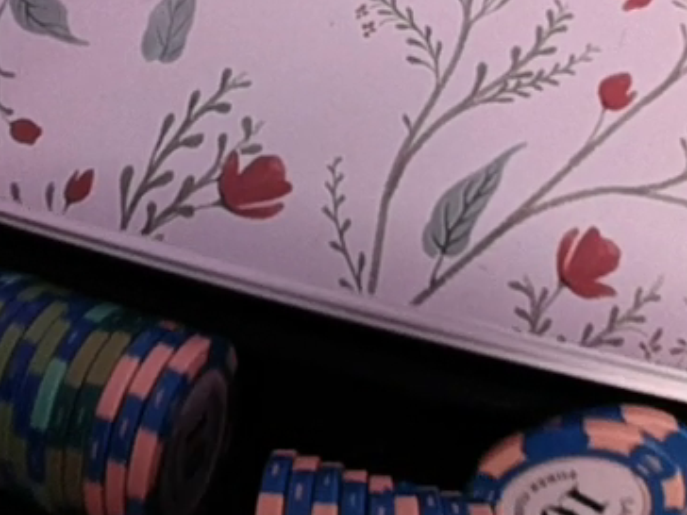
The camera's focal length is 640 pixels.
Q: What is the depth value of the point at (518,244)?
[a] 7.5 cm
[b] 23.2 cm
[c] 40.6 cm
[d] 13.2 cm
A: d
Q: Guess how far the point at (603,404) is from the lens.
[a] 2.2 cm
[b] 4.7 cm
[c] 1.1 cm
[d] 9.8 cm
A: d
Q: camera to the point at (540,514) distance pls
[a] 34.6 cm
[b] 5.6 cm
[c] 18.8 cm
[d] 10.3 cm
A: d
Q: What's the camera-distance offset of the point at (589,299) beyond the point at (212,414)? Answer in centimeters.
A: 2.4 cm.
Q: What's the distance from my viewpoint to the point at (197,149)?
[a] 23.6 cm
[b] 14.1 cm
A: b
Q: So how far away from us is the point at (329,319) in this picture?
[a] 10.7 cm
[b] 4.3 cm
[c] 6.8 cm
A: a
